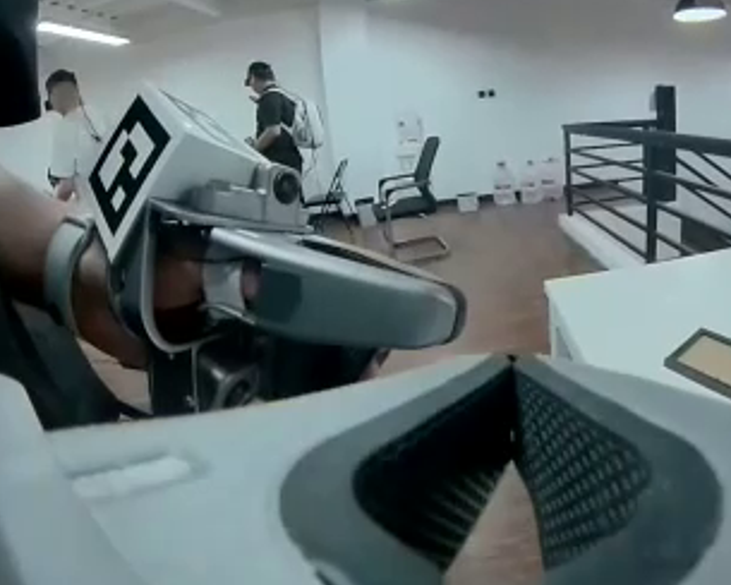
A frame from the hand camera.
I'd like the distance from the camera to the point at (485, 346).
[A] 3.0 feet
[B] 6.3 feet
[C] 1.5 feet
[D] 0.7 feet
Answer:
B
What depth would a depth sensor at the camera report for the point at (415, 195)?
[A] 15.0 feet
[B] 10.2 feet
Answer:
B
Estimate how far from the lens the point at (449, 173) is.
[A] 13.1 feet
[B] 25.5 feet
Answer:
A
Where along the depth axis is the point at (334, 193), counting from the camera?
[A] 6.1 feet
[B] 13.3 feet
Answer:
B
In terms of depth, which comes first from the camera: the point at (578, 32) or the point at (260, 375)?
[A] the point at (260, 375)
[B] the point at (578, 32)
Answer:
A
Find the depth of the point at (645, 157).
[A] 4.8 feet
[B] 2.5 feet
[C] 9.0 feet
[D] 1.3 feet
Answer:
A
